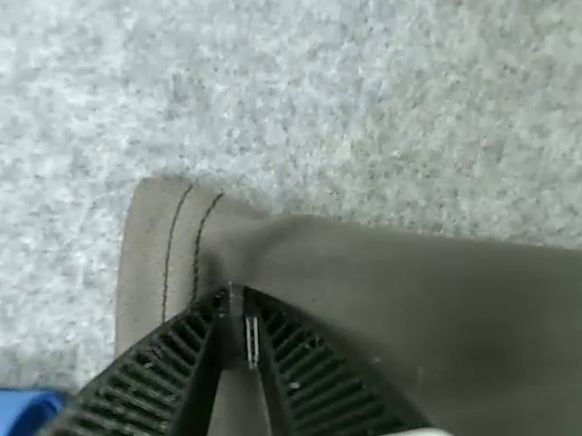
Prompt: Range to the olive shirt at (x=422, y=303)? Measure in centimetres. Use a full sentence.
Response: The z-distance from the camera to the olive shirt at (x=422, y=303) is 12.3 cm.

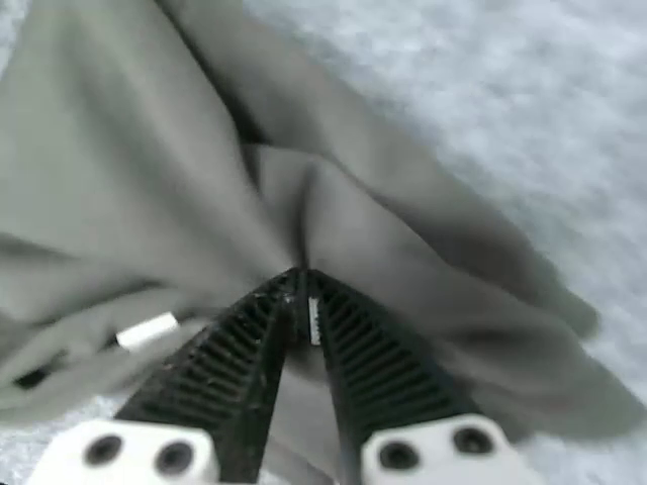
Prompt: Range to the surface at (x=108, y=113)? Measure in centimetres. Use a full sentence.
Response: The z-distance from the camera to the surface at (x=108, y=113) is 11.1 cm.

